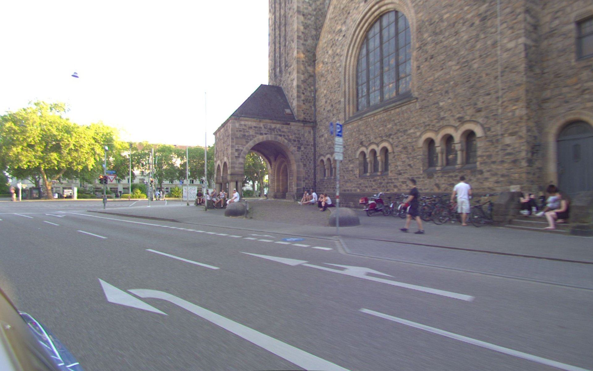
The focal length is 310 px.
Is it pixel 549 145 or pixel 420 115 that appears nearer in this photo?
pixel 549 145

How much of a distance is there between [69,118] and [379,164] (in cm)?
7316

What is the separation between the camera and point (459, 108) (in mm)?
13498

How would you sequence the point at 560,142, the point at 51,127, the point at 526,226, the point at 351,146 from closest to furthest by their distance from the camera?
the point at 526,226 → the point at 560,142 → the point at 351,146 → the point at 51,127

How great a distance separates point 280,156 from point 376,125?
38.4ft

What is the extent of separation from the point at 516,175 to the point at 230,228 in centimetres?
1114

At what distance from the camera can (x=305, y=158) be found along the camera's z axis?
2536 centimetres

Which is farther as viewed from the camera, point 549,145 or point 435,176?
point 435,176

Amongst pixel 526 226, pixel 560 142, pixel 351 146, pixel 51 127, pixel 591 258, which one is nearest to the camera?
pixel 591 258

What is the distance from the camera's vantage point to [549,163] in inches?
446

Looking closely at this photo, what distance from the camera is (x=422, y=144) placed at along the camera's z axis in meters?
15.4

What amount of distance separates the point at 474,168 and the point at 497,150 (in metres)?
1.13

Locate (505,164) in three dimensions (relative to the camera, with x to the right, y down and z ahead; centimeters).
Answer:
(813, -73, 1173)

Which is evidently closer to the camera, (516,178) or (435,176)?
(516,178)

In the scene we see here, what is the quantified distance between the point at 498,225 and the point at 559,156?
3.55 metres

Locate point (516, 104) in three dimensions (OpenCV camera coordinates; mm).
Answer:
(8268, -2875, 11360)

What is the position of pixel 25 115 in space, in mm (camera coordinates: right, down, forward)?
(-51077, -12805, 59026)

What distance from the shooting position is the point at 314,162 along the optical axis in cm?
2558

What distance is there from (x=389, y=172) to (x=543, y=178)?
749cm

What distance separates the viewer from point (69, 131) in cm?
6193

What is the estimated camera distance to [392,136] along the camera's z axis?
17.4m

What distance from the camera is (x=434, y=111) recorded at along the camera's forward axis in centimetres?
1467

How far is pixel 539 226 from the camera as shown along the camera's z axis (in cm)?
984
